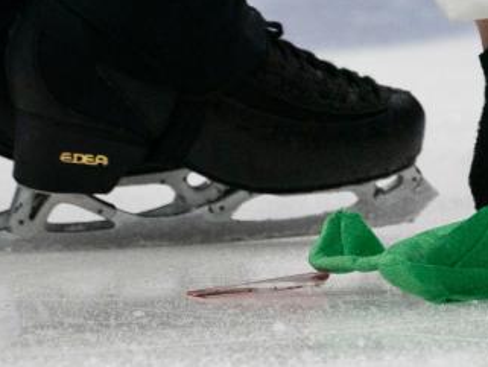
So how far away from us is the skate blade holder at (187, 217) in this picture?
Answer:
2.55 m
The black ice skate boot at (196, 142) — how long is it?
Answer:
0.28 m
